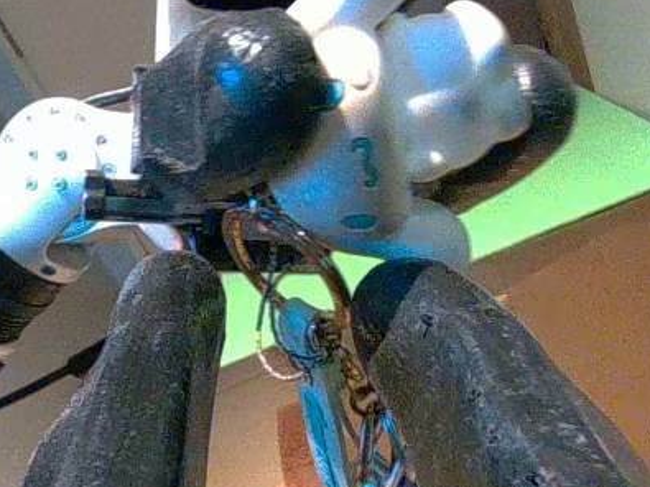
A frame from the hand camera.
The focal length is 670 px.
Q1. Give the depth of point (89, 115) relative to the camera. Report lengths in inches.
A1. It's about 9.2 in away.

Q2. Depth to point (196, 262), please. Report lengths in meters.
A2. Point (196, 262) sits about 0.089 m away.

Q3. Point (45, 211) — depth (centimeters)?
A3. I'd say 23.5 cm.

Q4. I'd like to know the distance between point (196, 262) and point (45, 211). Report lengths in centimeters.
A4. About 17.0 cm, straight-line.

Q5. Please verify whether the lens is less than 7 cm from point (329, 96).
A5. No

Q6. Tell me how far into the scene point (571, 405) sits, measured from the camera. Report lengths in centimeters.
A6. Its depth is about 6.8 cm.

